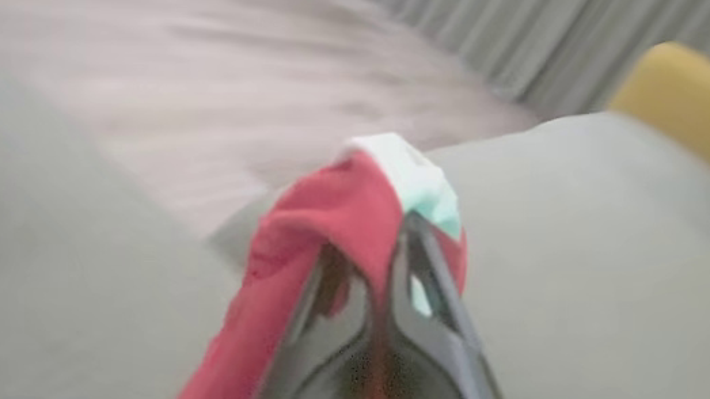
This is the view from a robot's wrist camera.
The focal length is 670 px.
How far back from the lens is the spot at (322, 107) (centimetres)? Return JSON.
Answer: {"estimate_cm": 198.0}
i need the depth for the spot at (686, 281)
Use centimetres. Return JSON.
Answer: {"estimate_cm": 101.4}
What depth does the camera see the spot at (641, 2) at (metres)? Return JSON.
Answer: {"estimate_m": 3.338}
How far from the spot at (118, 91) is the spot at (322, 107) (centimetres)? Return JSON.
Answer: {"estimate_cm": 69.3}
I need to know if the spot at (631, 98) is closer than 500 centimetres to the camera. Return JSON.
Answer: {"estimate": true}
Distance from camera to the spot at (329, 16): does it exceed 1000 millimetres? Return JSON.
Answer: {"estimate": true}
